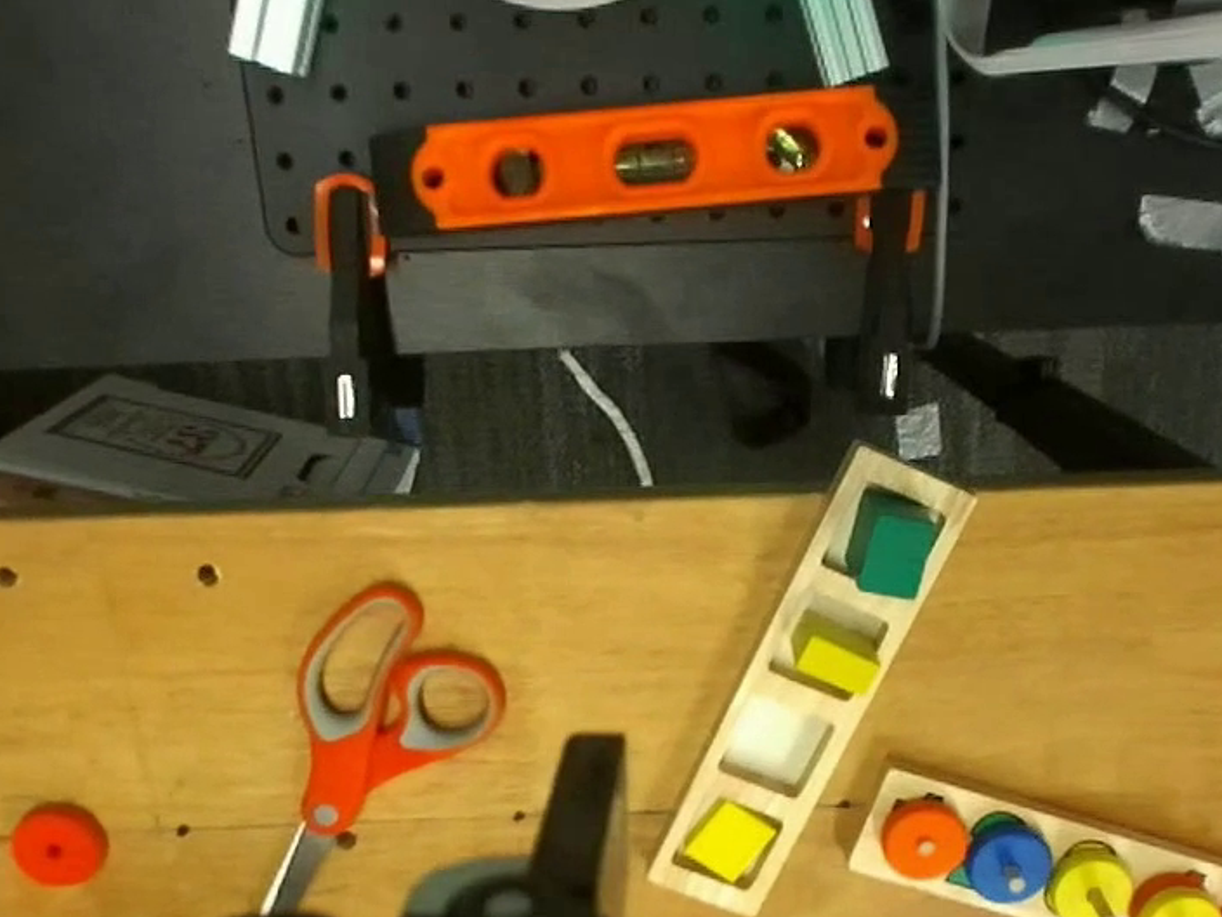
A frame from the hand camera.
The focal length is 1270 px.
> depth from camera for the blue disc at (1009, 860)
55.9 cm
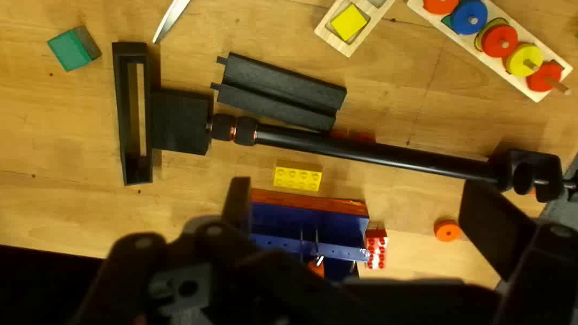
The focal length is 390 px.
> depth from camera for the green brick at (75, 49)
45.5 cm
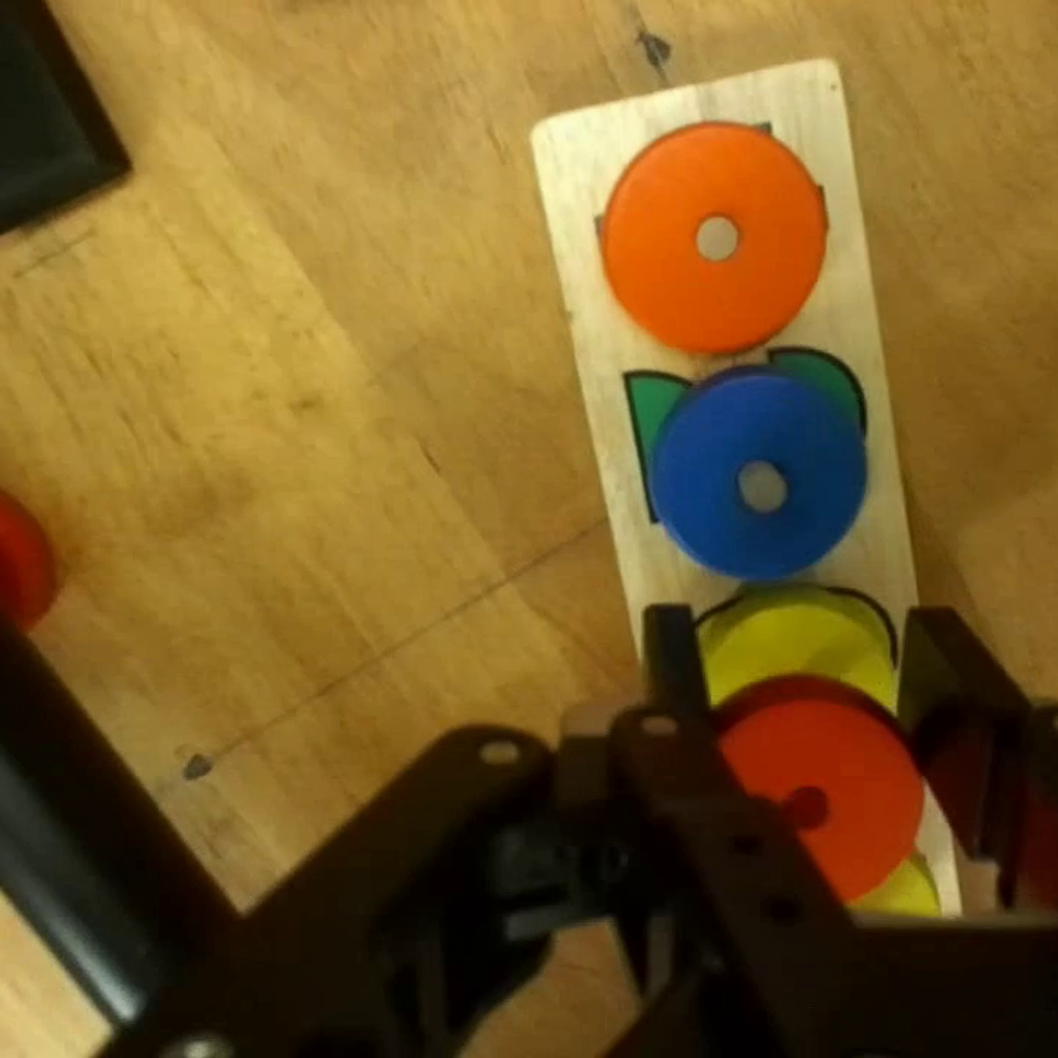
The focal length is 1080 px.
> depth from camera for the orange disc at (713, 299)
18.4 cm
